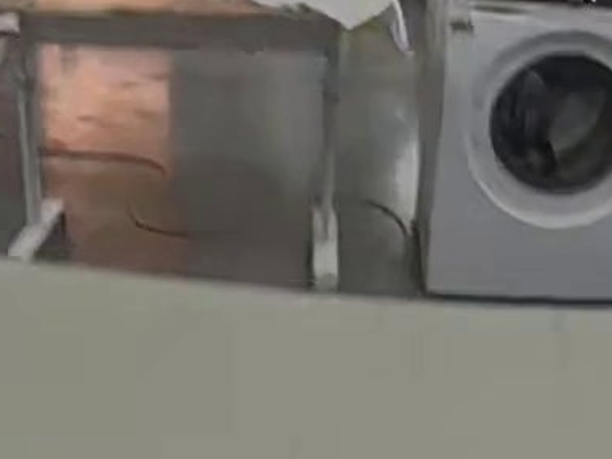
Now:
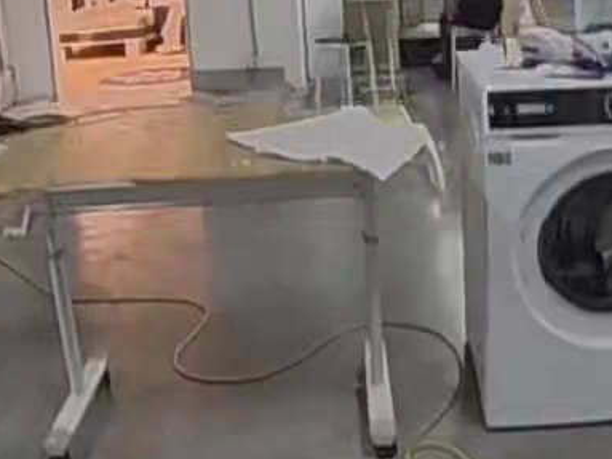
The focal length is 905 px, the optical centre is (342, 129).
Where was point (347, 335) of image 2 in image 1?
[299, 202]
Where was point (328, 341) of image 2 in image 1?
[280, 207]
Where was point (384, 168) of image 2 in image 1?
[352, 18]
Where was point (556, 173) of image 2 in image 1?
[515, 46]
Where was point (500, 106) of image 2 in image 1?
out of view
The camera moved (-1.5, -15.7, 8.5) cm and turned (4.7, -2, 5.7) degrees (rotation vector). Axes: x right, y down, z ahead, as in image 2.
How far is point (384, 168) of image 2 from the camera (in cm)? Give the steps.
Same point in image 1: (352, 18)
Lens distortion: small
Corrected for the turn = (352, 18) rotated by (-4.7, 2, -5.7) degrees = (376, 91)
Parallax in y = 91 − 168 = -77 px
Pixels from centre = 91 − 129 = -38 px
Depth = (focal length × move down − pixels from centre × move ahead) / parallax = (905 × (-15.7) − (-38) × 8.5) / (-77) = (-14208.5 − (-323)) / (-77) = -13885.5 / (-77) = 180.3 cm
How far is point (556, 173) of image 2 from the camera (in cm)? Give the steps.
Same point in image 1: (515, 46)
Lens distortion: small
Corrected for the turn = (515, 46) rotated by (-4.7, 2, -5.7) degrees = (542, 102)
Parallax in y = 102 − 173 = -71 px
Pixels from centre = 102 − 129 = -27 px
Depth = (focal length × move down − pixels from centre × move ahead) / parallax = (905 × (-15.7) − (-27) × 8.5) / (-71) = (-14208.5 − (-229.5)) / (-71) = -13979 / (-71) = 196.9 cm
